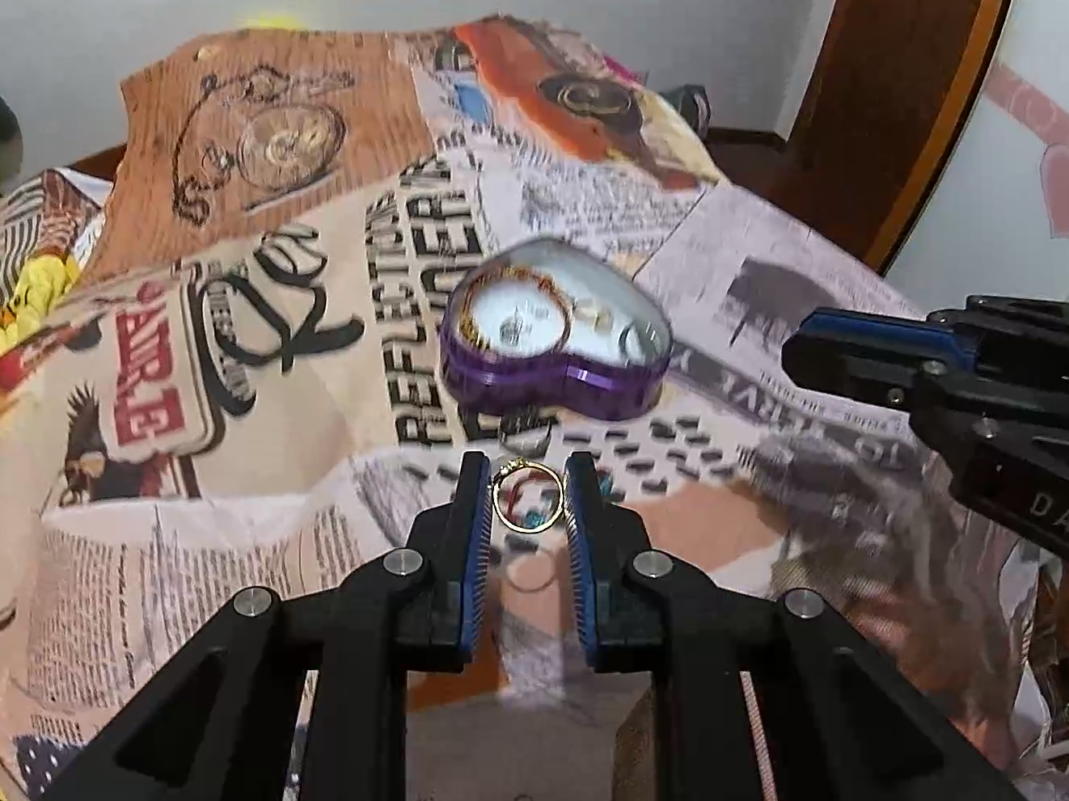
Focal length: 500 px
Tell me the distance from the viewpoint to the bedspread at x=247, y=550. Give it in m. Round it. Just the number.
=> 0.16
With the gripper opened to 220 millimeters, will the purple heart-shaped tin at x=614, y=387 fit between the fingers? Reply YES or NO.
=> YES.
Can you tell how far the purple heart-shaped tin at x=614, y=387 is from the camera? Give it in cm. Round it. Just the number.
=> 20
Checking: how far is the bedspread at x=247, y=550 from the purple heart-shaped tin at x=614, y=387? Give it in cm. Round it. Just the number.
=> 16
